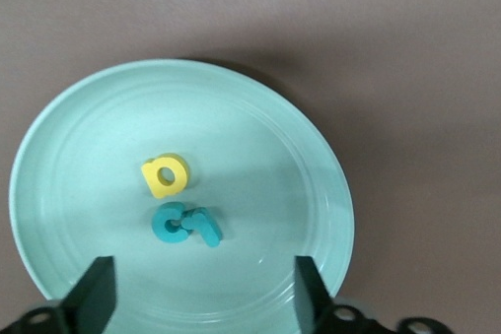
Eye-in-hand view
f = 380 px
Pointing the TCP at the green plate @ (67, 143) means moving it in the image up.
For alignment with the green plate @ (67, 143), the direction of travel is left.
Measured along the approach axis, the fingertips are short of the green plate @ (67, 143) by 2.4 in.
